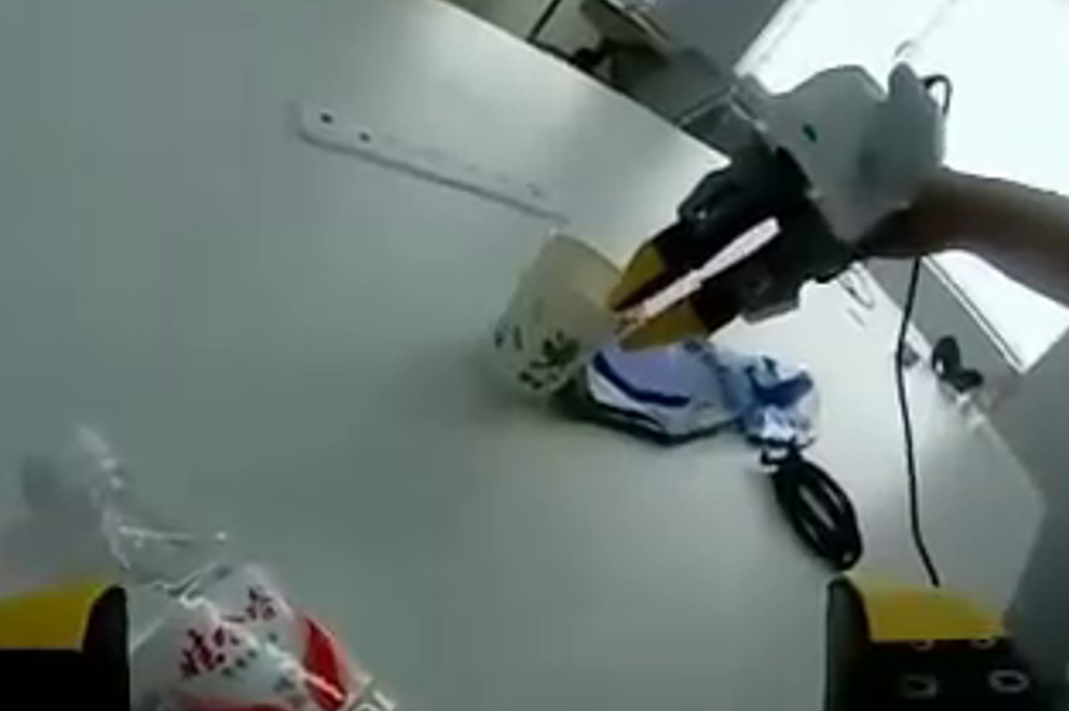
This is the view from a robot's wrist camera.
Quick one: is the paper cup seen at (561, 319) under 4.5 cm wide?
no
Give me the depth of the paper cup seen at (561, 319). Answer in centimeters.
38.5 cm
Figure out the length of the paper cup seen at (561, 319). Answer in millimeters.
90 mm
